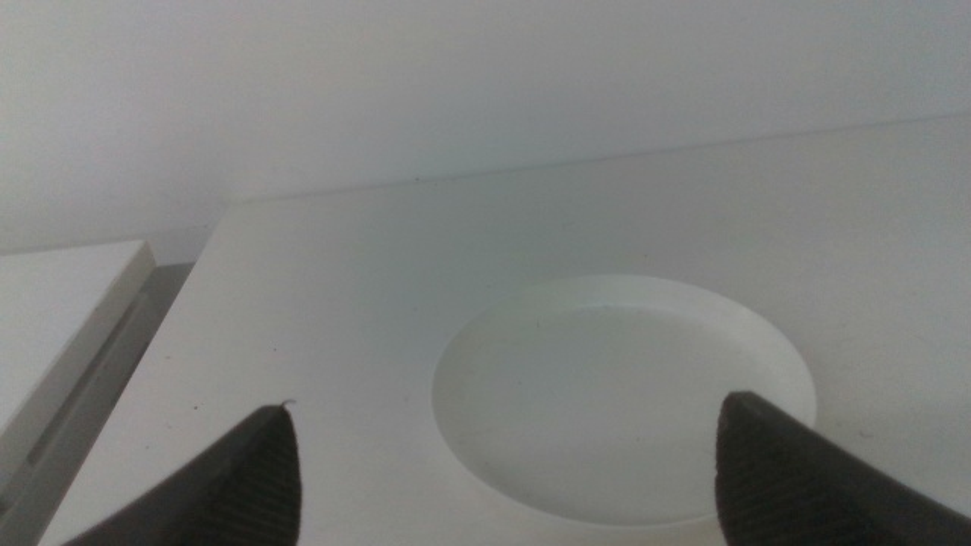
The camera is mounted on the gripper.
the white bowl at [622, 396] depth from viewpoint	0.348 metres.
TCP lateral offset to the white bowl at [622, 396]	Right: 0.065 metres.
